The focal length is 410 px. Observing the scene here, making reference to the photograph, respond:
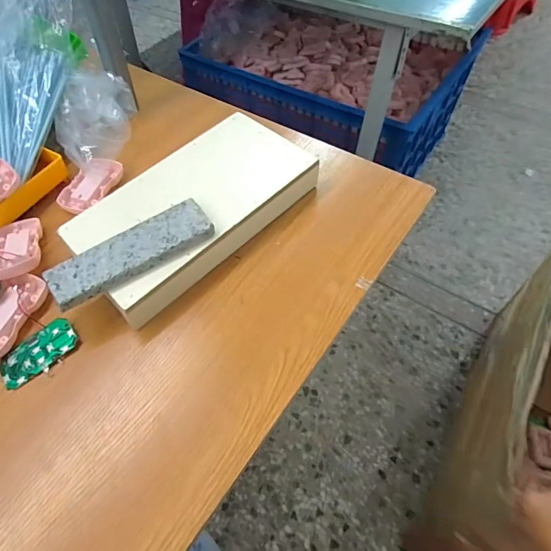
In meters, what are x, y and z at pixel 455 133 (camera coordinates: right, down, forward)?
(0.716, -0.579, 1.721)

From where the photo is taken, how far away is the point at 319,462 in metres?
1.062

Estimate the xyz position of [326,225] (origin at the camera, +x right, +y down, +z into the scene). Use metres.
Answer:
(0.056, -0.059, 0.476)

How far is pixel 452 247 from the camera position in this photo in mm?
1401

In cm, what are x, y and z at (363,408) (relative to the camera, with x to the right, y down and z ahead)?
(21.5, 33.1, 113.5)

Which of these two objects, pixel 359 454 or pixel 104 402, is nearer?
pixel 104 402

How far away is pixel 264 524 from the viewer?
0.986 m

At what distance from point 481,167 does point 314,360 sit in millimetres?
1504

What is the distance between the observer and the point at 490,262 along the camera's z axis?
141.0 centimetres

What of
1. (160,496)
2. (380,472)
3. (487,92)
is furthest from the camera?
(487,92)

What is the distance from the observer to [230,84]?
1305 mm

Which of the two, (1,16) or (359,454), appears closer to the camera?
(1,16)

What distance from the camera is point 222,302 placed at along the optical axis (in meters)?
0.419

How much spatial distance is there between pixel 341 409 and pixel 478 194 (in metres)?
0.927

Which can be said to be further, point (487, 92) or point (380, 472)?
point (487, 92)

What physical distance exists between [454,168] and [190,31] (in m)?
1.266

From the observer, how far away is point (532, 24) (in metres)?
2.113

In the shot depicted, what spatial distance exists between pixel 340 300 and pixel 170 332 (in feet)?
0.555

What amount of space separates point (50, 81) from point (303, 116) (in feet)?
2.843

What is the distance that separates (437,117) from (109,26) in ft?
3.744

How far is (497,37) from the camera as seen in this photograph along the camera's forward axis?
2.087 m

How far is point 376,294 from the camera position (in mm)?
1301

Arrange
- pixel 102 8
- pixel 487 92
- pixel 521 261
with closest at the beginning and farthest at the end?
pixel 102 8 → pixel 521 261 → pixel 487 92
